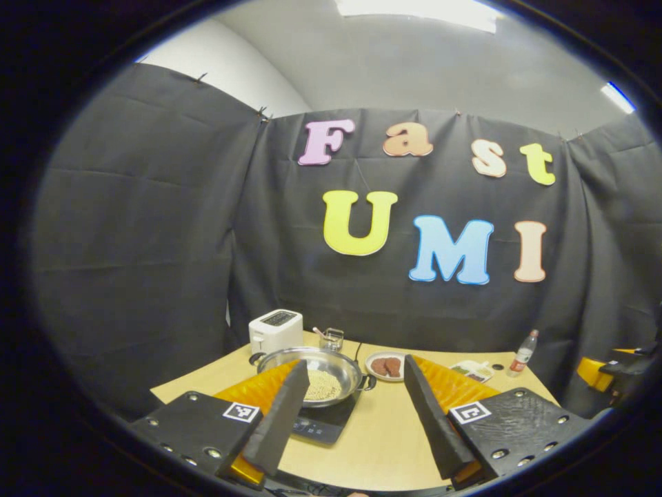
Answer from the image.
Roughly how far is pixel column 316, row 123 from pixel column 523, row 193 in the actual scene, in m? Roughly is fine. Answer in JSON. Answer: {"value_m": 1.24}
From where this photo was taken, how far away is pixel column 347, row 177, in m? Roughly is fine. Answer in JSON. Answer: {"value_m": 1.05}
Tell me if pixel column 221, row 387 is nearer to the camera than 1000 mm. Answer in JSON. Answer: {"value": true}
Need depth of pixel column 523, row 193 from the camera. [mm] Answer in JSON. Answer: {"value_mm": 780}
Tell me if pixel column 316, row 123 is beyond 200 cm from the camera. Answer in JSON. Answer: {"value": false}
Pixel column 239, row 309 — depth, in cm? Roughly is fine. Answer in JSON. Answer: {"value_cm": 120}
